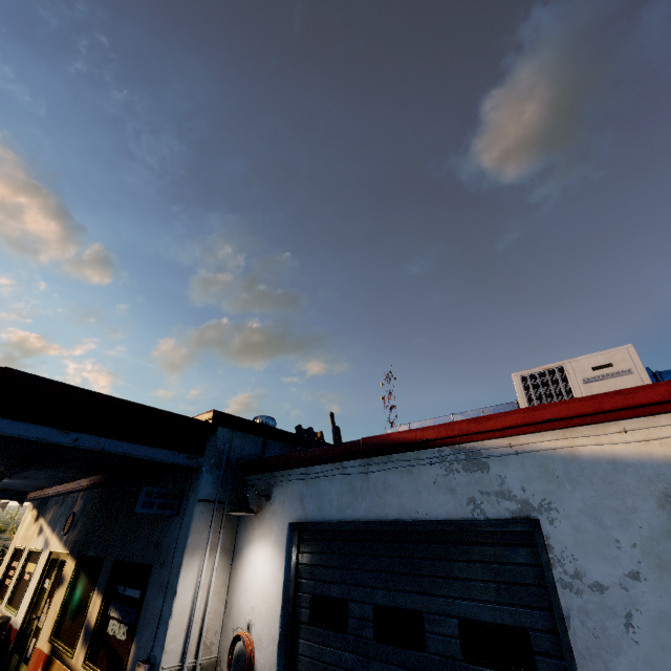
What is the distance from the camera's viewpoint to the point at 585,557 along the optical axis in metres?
2.92

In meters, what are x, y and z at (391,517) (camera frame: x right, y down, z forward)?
(0.71, 2.29, 4.23)

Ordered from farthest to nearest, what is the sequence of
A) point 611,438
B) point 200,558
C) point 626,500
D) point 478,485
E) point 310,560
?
1. point 200,558
2. point 310,560
3. point 478,485
4. point 611,438
5. point 626,500

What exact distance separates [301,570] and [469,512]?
9.33 ft

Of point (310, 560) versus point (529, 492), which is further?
point (310, 560)

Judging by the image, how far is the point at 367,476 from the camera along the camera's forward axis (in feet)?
15.4

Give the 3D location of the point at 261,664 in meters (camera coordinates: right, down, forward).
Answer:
(-1.02, 4.52, 4.61)

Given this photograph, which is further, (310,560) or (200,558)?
(200,558)

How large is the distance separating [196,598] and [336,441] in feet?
14.1

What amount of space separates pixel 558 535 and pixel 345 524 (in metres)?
2.66

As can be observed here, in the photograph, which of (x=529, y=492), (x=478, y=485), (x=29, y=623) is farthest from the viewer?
(x=29, y=623)

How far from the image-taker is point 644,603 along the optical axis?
260cm

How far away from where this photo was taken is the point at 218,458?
6.25m

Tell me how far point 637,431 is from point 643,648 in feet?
5.33

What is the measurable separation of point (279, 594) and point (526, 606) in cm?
335

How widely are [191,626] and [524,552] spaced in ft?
15.9

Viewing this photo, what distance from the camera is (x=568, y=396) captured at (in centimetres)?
430

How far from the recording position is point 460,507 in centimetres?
374

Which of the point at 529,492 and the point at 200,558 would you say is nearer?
the point at 529,492

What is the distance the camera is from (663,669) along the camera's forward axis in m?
2.42

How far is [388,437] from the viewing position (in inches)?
182

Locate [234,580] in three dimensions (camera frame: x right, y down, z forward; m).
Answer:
(-1.69, 4.08, 5.59)

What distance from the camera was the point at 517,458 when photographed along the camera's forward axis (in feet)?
11.7
